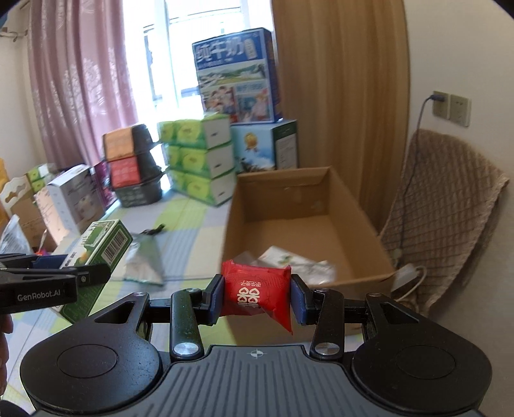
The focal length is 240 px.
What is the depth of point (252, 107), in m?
0.62
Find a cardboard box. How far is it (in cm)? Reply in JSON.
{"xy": [268, 147], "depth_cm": 61.3}
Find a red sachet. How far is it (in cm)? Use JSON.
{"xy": [254, 290], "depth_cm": 12.6}
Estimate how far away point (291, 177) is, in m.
0.53
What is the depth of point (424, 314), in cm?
59.6
